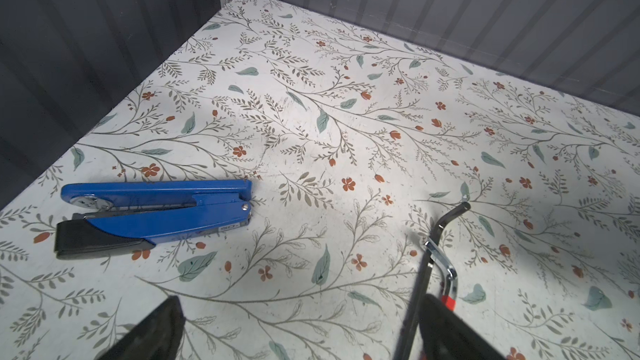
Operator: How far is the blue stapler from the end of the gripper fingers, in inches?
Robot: Roughly 6.4 in.
